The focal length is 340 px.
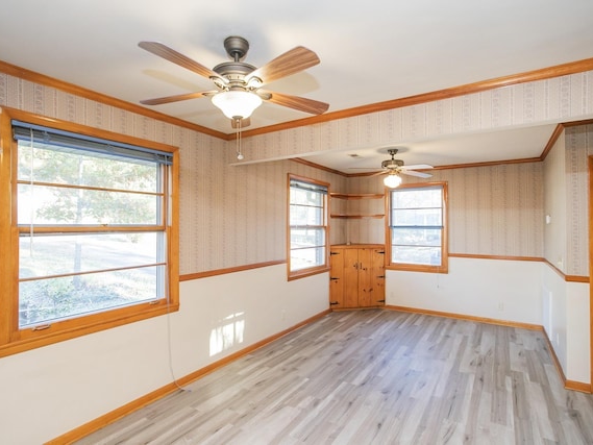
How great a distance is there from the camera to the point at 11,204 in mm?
2283

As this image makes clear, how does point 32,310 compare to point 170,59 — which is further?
point 32,310

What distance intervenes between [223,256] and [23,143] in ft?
6.60

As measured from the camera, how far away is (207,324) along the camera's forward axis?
3590 millimetres

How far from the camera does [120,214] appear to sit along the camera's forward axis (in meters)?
2.91

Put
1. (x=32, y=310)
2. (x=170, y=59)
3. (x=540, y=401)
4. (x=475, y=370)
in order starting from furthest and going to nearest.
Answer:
(x=475, y=370), (x=540, y=401), (x=32, y=310), (x=170, y=59)

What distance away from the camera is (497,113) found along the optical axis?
2.31 metres

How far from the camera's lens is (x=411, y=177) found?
582 cm

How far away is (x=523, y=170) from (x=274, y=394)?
186 inches

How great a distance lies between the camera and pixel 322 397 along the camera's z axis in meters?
3.03

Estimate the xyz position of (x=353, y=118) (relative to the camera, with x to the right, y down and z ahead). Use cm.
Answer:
(50, -91, 291)

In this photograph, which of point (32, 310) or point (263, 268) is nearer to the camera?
point (32, 310)

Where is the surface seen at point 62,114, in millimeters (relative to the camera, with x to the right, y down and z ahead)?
(-1717, -794, 2511)

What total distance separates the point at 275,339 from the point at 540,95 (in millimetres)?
3832

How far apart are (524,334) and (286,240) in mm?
3626

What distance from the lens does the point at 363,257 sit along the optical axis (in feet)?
19.7

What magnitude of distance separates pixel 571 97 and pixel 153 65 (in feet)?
8.81

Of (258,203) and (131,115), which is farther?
(258,203)

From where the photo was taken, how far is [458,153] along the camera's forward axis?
15.0ft

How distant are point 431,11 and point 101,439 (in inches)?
136

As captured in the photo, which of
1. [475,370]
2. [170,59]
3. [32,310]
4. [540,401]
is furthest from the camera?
[475,370]

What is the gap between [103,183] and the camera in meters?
2.80

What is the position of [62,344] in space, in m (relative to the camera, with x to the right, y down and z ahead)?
(-1.70, 0.88, 2.48)
